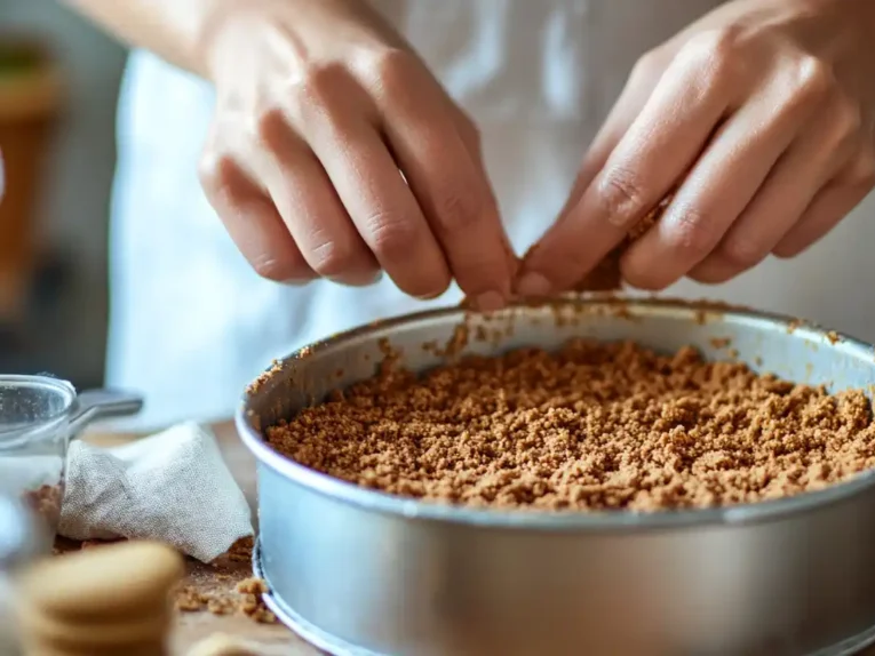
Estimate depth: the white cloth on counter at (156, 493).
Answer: roughly 65.5 cm
